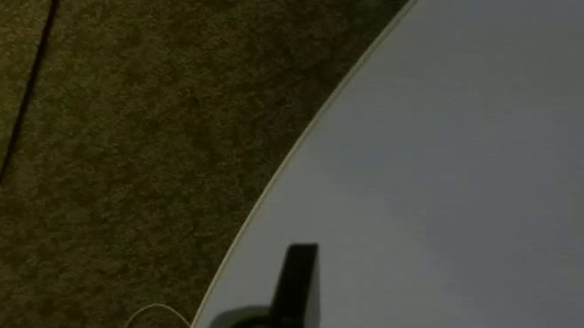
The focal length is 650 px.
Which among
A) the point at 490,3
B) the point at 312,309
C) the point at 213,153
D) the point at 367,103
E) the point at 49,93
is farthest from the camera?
the point at 49,93

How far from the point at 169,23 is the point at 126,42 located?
0.11 metres

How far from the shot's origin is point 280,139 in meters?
1.17

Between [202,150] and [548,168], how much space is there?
1.04m

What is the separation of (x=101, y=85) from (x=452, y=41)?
46.02 inches

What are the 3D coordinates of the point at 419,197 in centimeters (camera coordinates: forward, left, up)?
(27.7, -5.6, -1.5)

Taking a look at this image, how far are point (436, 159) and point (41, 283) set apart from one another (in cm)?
144.2

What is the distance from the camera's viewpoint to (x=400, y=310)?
29.3 cm

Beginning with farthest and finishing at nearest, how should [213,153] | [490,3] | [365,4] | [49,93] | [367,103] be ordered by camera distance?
[49,93], [213,153], [365,4], [367,103], [490,3]

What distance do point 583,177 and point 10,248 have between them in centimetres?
152.7

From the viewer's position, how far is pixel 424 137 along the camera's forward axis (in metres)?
0.27

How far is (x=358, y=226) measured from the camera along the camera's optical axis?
293 millimetres

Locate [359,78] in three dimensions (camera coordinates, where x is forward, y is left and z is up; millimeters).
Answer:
(278, -29, 37)

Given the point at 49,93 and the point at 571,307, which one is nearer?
the point at 571,307

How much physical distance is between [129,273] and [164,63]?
0.46 metres

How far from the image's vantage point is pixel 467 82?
0.26m

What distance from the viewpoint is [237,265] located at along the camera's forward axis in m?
0.33

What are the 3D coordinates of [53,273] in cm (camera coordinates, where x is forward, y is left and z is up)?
(152.1, 52.6, -24.7)

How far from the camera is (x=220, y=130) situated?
122.7cm

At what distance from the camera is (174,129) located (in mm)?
1276

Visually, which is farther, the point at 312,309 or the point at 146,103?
the point at 146,103

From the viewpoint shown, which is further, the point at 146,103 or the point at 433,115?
the point at 146,103

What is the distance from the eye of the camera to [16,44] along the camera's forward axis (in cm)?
141.4
